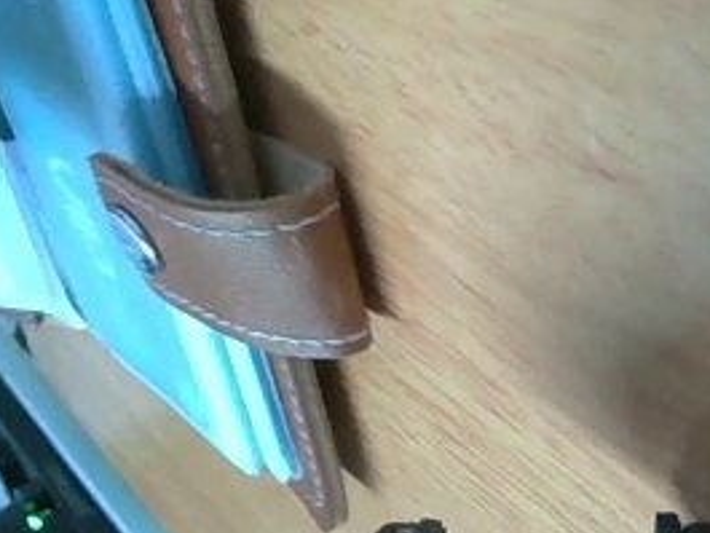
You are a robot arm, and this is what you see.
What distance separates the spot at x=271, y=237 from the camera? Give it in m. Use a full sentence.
The distance between the lens and the spot at x=271, y=237 is 0.115 meters.

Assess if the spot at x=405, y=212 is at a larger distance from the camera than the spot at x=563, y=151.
Yes

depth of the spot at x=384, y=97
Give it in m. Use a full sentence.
Along the camera's viewing axis, the spot at x=384, y=97 is 0.103 meters out.

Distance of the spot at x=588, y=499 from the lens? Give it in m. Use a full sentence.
In camera coordinates, the spot at x=588, y=499 has a depth of 0.105 meters.

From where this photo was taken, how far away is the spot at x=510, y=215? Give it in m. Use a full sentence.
The distance from the camera to the spot at x=510, y=215 comes out to 0.093 meters.

